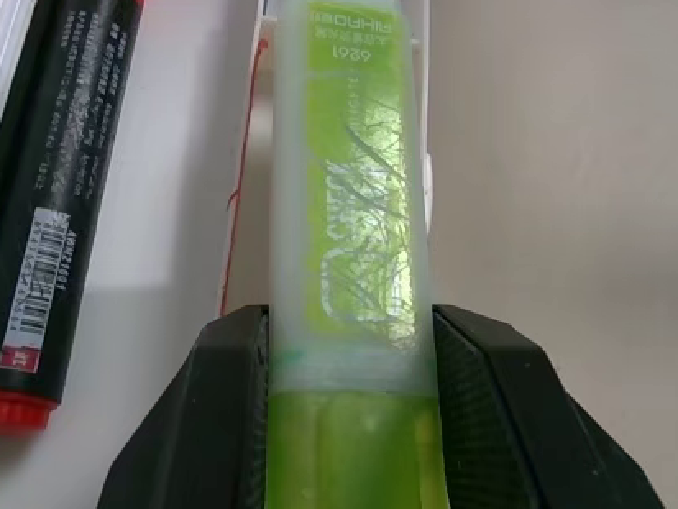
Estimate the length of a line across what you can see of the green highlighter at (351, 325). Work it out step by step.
Physical size ≈ 2.3 cm
Edges: (273, 325), (432, 325)
Apparent size = 432 − 273 = 159 px
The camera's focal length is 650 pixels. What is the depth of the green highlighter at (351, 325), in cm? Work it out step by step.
Distance = focal length × physical size / apparent size = 650 × 2.3 / 159 = 9.4 cm
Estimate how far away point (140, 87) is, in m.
0.140
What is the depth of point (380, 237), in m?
0.100
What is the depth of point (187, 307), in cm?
12.1
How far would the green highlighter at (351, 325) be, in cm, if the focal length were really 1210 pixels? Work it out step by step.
Distance = focal length × physical size / apparent size = 1210 × 2.3 / 159 = 17.5 cm
